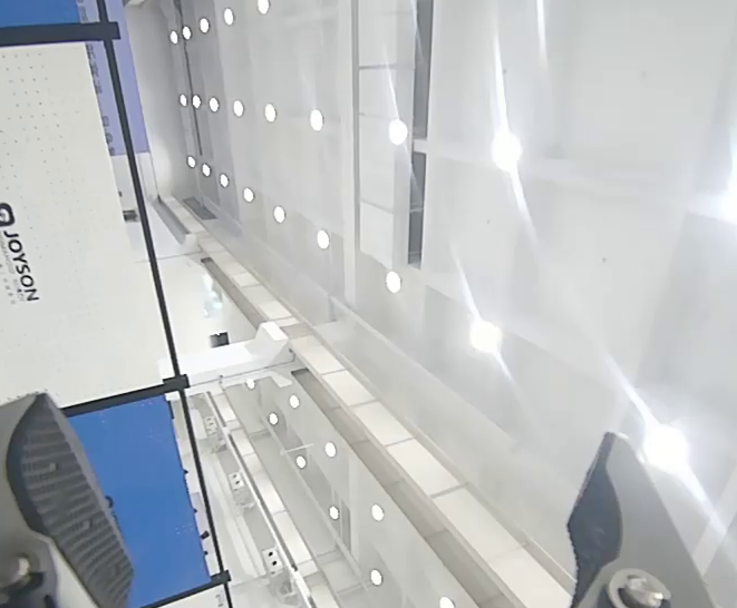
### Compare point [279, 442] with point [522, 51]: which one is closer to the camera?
point [522, 51]

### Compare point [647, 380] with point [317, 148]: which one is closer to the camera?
point [647, 380]

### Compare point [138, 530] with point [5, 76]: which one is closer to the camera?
point [5, 76]

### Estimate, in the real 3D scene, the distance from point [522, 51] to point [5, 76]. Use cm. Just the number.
387

